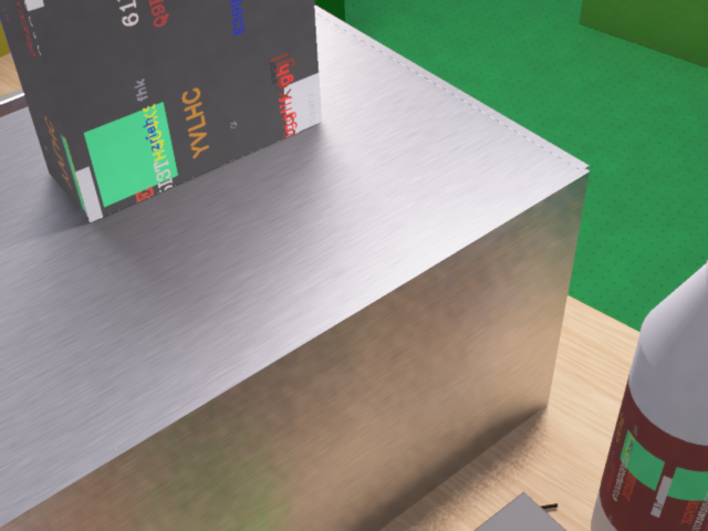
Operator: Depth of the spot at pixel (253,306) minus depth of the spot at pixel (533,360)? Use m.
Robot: -0.165 metres.
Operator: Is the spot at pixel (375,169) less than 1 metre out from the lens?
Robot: Yes.
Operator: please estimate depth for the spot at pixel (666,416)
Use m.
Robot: 0.491 metres.
